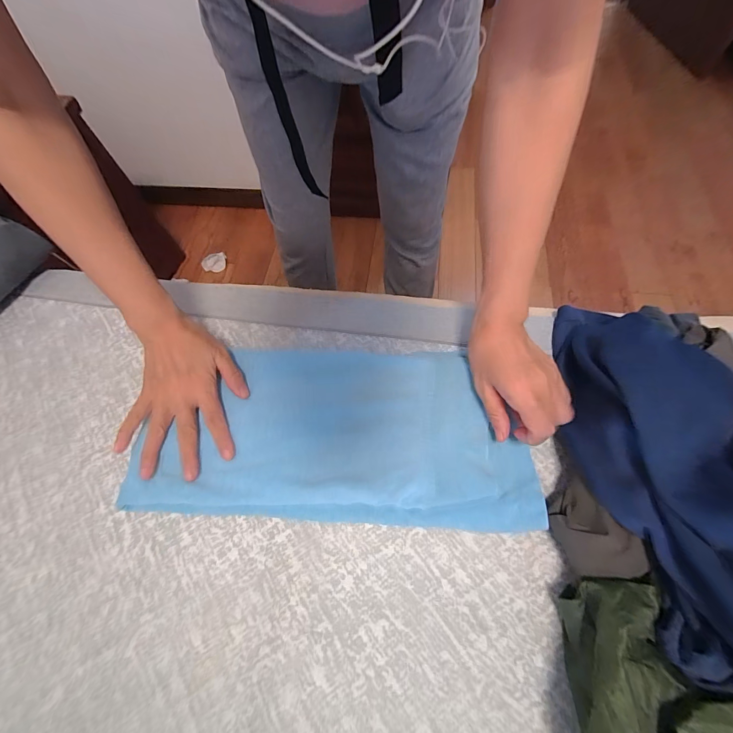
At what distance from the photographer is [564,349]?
0.389 metres

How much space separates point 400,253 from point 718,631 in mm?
677

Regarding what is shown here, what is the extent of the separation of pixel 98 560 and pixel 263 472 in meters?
0.202

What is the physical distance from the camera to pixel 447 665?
0.288 m

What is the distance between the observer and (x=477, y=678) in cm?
28.3

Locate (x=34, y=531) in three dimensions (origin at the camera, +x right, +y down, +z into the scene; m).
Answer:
(-0.367, 0.182, 0.356)

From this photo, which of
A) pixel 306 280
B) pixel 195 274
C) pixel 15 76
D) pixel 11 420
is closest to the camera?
pixel 15 76

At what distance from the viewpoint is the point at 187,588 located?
0.327 metres

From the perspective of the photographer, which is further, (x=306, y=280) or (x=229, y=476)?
(x=306, y=280)

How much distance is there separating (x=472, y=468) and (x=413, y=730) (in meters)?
0.223

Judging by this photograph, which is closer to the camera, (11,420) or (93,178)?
(93,178)

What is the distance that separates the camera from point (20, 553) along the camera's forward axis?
34.5cm

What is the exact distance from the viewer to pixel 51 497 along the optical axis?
0.370 metres

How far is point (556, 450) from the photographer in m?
0.361

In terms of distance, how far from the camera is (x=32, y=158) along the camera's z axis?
0.266m

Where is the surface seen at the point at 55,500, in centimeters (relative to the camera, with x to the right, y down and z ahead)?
(-35.6, 15.3, 36.9)

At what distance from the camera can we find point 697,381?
0.914 feet

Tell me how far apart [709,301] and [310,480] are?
143.9 cm

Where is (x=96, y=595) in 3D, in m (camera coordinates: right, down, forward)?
(-0.275, 0.234, 0.328)

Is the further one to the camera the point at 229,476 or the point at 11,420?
the point at 11,420

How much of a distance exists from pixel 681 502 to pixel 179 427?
46.1cm

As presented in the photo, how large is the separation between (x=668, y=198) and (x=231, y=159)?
1675 mm

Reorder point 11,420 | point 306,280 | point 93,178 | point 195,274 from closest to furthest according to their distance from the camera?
point 93,178 < point 11,420 < point 306,280 < point 195,274
